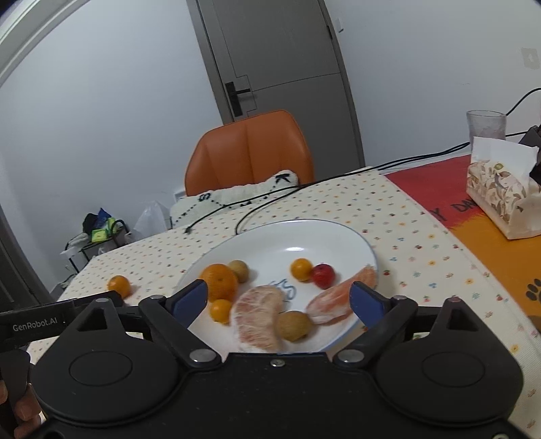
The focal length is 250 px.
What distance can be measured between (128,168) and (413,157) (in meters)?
1.77

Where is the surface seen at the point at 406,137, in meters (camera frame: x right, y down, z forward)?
(0.625, -0.415, 1.066)

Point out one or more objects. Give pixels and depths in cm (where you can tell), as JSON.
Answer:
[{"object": "glass", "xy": [485, 124]}, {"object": "small red fruit", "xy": [323, 275], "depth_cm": 23.5}, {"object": "white plate", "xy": [338, 236], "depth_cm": 26.7}, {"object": "tissue box", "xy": [500, 199]}]

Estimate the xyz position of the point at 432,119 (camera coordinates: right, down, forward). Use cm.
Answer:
(61.9, -41.8, 81.1)

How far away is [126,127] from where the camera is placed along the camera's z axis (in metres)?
1.44

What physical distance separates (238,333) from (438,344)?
169mm

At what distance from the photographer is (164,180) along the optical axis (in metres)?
1.64

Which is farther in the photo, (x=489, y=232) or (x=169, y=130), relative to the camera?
(x=169, y=130)

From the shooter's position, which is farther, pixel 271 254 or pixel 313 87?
pixel 313 87

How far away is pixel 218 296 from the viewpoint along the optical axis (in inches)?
9.49

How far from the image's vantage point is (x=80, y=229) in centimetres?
169.3

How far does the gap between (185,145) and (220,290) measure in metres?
1.55

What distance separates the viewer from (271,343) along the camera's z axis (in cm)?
18.3

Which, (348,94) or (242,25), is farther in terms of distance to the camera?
(348,94)

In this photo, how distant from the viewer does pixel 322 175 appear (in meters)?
1.74

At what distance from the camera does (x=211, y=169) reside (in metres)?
0.87

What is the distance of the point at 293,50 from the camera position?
134.7 cm

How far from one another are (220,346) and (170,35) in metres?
1.80
